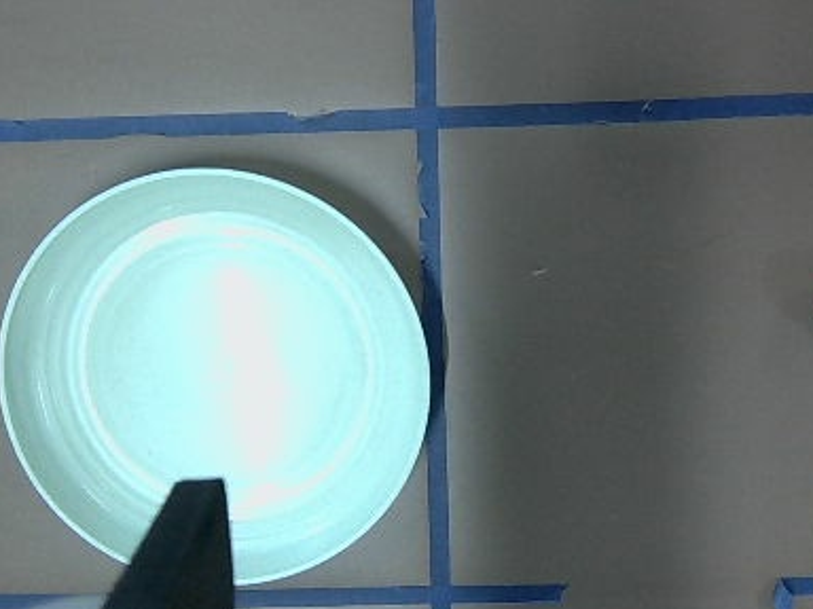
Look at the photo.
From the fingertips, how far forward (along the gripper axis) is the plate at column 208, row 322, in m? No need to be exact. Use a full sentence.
Projected onto the approach axis, the distance from the fingertips to the plate at column 208, row 322 comes to 0.30 meters.
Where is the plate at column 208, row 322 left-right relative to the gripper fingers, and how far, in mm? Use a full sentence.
The lateral move that lines the hand up with the plate at column 208, row 322 is 133 millimeters to the left.
